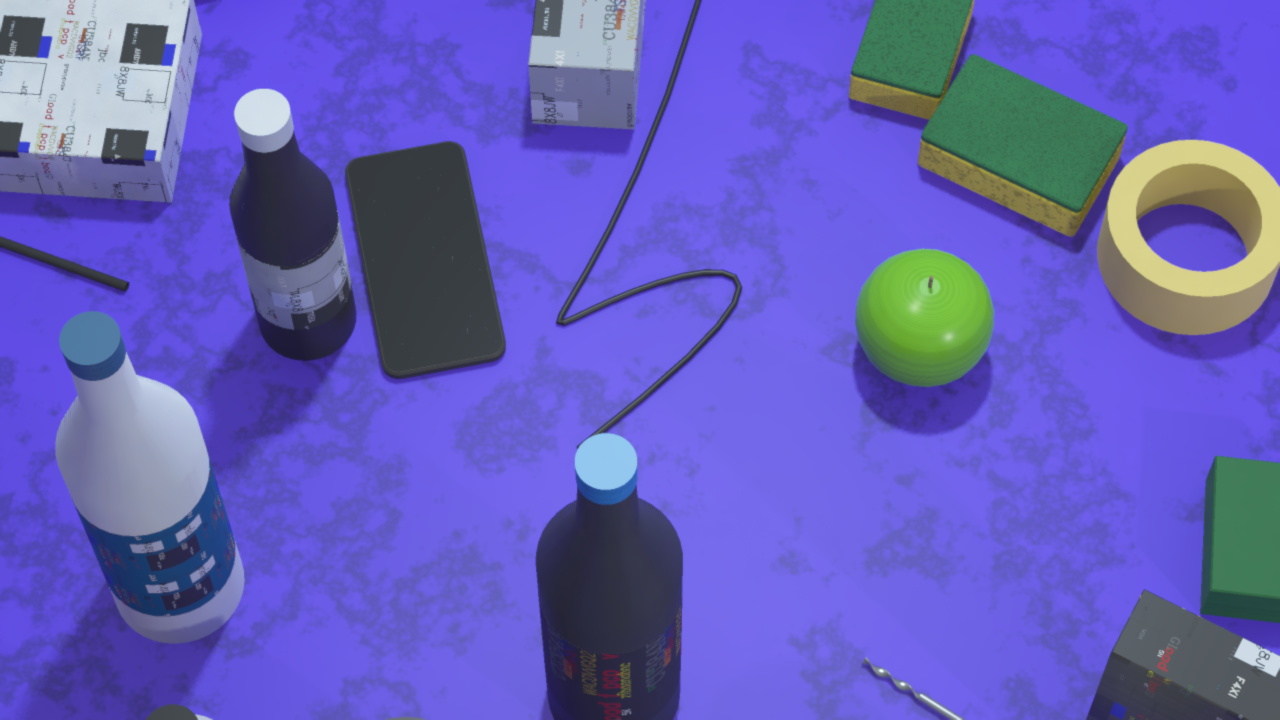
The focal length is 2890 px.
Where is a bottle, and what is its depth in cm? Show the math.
Location: (610, 595)
Edges: (537, 576), (682, 576)
Apparent size = 682 - 537 = 145 px
Physical size ≈ 7.4 cm
Distance = focal length · physical size / apparent size = 2890 · 7.4 / 145 = 147.5 cm
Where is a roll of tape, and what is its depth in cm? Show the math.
Location: (1208, 188)
Edges: (1188, 140), (1188, 334)
Apparent size = 334 - 140 = 194 px
Physical size ≈ 11.9 cm
Distance = focal length · physical size / apparent size = 2890 · 11.9 / 194 = 177.3 cm
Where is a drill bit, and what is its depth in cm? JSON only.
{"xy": [910, 690], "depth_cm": 164.3}
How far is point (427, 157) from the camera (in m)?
1.807
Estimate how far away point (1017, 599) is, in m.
1.674
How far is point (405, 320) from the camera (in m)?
1.753
